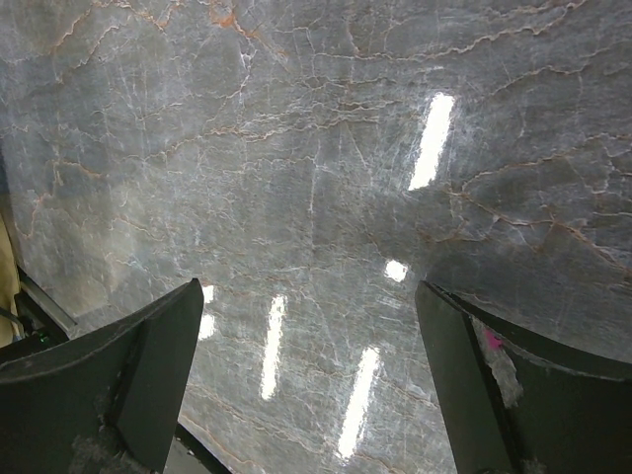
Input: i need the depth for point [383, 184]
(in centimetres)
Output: 15.1 cm
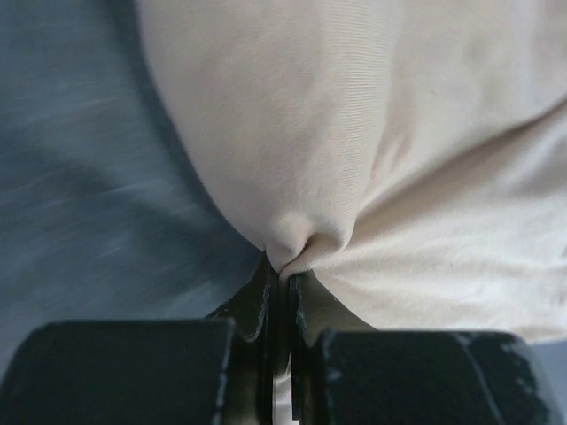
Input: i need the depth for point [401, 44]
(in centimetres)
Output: 12.6 cm
